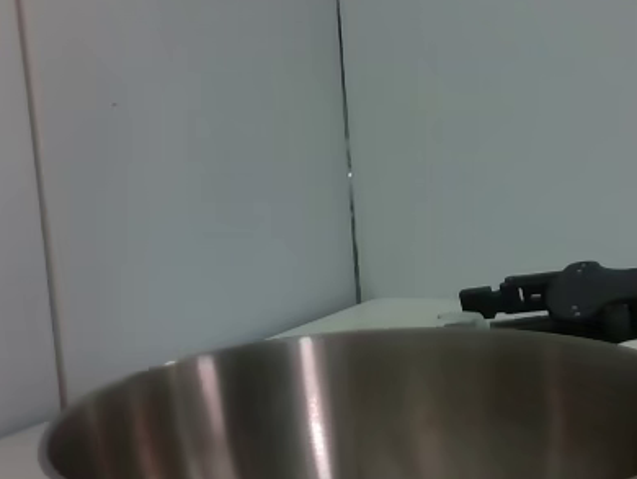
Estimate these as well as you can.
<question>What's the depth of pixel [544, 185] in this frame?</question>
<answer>0.906 m.</answer>
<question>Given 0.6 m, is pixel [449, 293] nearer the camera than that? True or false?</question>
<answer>False.</answer>
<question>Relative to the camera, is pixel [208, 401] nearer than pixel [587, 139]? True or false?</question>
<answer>True.</answer>
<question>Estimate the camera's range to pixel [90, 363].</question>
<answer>0.698 m.</answer>
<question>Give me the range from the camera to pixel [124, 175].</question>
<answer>0.719 m.</answer>
